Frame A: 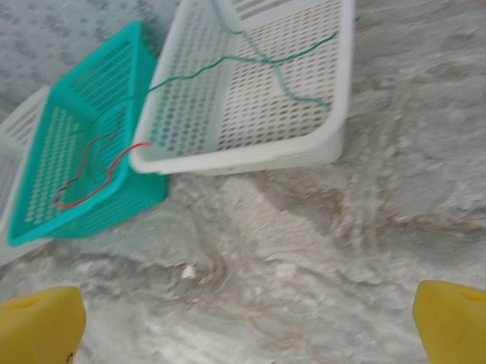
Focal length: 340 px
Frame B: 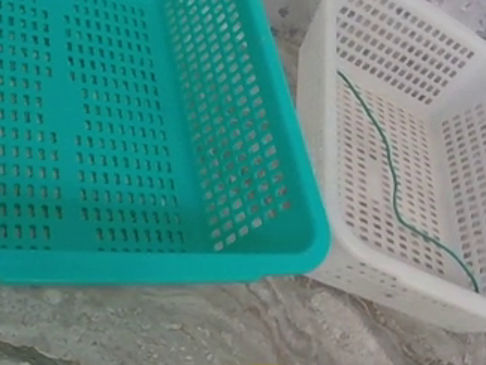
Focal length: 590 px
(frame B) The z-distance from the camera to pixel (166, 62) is 518 mm.
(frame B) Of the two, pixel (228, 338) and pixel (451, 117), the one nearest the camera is pixel (228, 338).
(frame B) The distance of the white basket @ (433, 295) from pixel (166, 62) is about 294 mm.
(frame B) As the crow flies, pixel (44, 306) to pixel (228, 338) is 130 mm.
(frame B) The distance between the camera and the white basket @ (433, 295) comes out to 398 mm.
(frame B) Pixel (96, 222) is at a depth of 407 mm.
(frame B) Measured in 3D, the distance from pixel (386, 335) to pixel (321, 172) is 181 mm.
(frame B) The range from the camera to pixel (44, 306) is 364 mm.
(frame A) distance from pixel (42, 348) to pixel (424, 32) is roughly 438 mm
